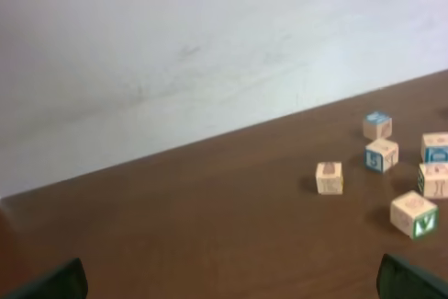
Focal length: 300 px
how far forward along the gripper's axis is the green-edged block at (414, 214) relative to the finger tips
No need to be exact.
174 mm

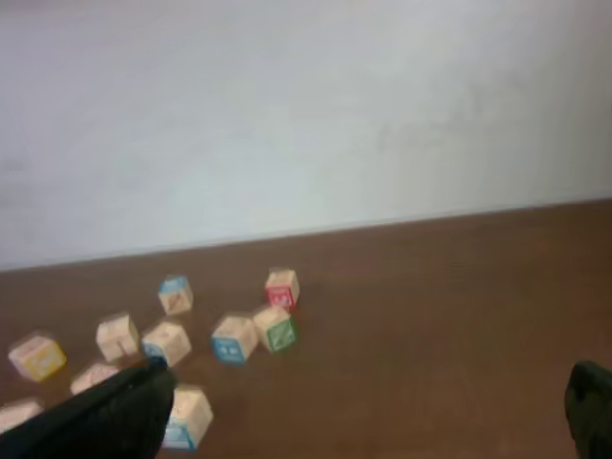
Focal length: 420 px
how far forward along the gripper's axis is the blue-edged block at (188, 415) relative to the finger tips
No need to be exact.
158 mm

